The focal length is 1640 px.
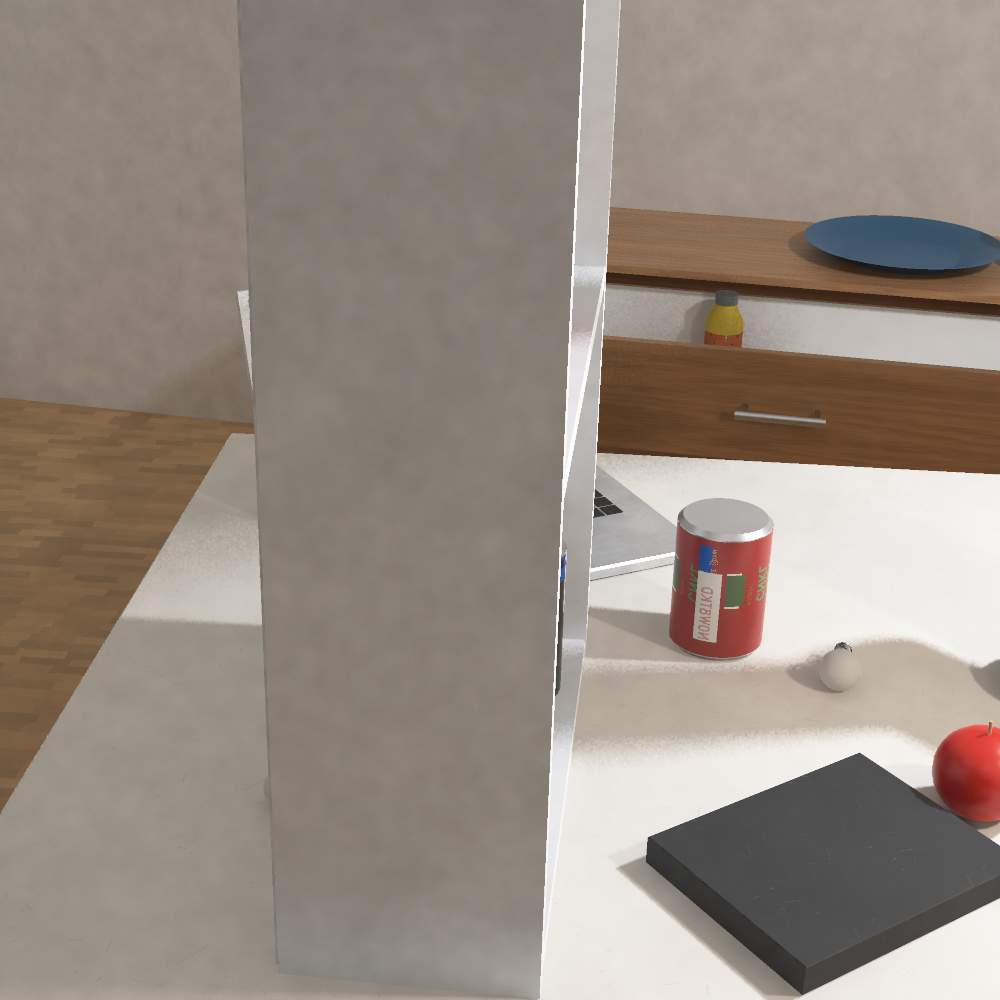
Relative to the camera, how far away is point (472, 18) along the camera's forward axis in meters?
0.714

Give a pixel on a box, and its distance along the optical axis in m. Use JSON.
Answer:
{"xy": [829, 869], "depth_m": 1.015}

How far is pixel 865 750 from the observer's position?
1.176 meters

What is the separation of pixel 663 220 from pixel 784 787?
1.409 m

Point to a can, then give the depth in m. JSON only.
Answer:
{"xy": [720, 578], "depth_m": 1.253}

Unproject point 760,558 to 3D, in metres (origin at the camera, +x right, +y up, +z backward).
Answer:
(0.199, -0.045, -1.255)

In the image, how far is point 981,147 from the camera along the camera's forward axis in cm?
309.6

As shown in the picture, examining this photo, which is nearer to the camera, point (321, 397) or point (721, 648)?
point (321, 397)

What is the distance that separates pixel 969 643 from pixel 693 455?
0.750 meters

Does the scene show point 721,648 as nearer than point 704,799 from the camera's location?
No

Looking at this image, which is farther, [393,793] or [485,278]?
[393,793]

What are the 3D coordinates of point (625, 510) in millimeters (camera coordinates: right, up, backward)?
(115, -10, -1509)

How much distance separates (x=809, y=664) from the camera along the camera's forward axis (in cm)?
128.5

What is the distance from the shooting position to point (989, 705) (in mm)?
1236

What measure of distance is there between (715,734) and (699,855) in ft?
0.577

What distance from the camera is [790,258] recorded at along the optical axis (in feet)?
7.247

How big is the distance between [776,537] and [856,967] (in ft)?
1.913

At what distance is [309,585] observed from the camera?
0.840 m

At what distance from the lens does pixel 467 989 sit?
0.937 m
